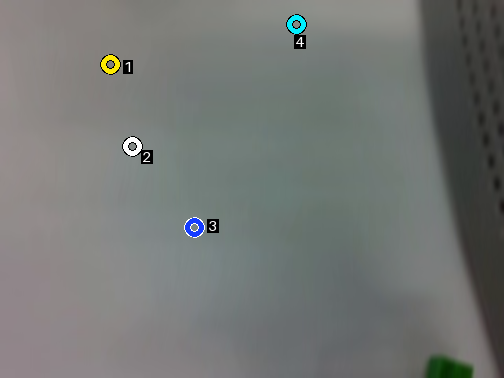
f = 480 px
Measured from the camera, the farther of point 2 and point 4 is point 4.
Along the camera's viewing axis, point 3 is 223mm out.
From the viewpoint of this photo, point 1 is 242mm away.
